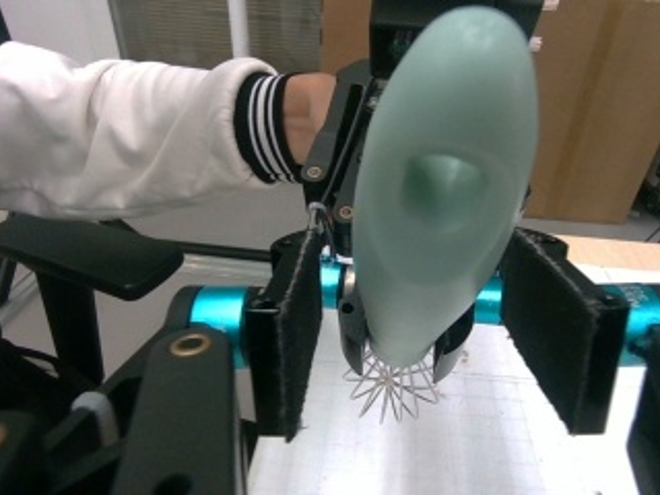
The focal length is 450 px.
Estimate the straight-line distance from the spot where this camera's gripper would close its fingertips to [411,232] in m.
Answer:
0.02

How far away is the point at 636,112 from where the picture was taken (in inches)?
65.71

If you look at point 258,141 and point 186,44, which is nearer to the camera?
point 258,141

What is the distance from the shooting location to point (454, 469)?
1.087 ft

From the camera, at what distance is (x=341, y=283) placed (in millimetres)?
155

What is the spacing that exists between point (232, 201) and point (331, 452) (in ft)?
5.67

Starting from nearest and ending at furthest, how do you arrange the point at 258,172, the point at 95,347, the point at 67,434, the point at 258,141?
the point at 67,434 → the point at 258,141 → the point at 258,172 → the point at 95,347

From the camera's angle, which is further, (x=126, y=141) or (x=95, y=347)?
(x=95, y=347)

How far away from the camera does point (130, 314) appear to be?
1396 millimetres

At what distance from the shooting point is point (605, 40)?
1.54m

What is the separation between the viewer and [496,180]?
72 millimetres

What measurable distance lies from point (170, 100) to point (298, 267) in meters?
0.28

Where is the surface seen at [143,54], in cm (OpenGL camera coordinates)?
(-90.9, 94.7, -226.8)

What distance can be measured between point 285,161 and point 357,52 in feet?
4.94

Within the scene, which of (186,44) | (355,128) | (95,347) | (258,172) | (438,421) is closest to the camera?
(355,128)

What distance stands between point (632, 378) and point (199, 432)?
18.58 inches

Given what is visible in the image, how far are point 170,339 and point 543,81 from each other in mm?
1890

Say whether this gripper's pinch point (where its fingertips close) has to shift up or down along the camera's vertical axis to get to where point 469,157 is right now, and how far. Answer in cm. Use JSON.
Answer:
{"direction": "up", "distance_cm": 2.0}

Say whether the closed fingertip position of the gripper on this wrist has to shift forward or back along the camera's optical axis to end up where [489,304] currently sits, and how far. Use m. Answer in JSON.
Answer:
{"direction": "forward", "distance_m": 0.026}

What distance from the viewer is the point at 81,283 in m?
0.48

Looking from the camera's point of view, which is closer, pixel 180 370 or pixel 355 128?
pixel 180 370

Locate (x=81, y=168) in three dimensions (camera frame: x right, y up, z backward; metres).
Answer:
(-0.190, 0.061, -0.360)

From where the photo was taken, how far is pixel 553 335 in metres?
0.08

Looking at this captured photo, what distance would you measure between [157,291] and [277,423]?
150.3 centimetres

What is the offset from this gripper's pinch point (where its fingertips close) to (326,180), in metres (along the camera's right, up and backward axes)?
(-0.019, 0.032, -0.060)

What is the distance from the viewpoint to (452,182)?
0.243 ft

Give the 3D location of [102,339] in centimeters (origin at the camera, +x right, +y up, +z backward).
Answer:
(-63.9, -25.9, -131.6)
